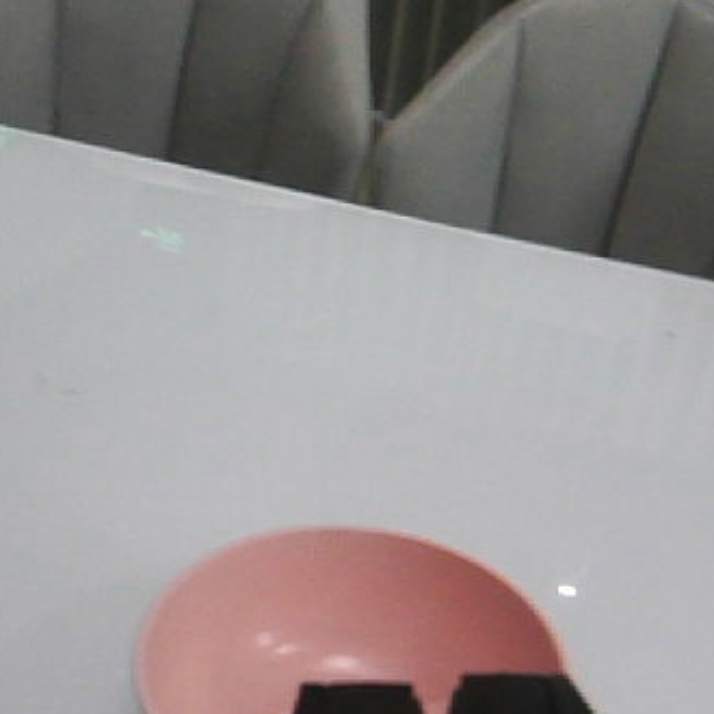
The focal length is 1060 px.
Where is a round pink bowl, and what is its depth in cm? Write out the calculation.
Pixel: (280, 613)
Endpoints: (142, 697), (520, 597)
Apparent span = √((520 - 142)² + (697 - 597)²) = 391 px
Actual span ≈ 13.2 cm
Distance from the camera = focal length · actual span / apparent span = 1060 · 13.2 / 391 = 35.8 cm
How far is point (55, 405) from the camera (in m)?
0.55
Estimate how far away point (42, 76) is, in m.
1.16
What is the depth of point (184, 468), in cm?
51.5
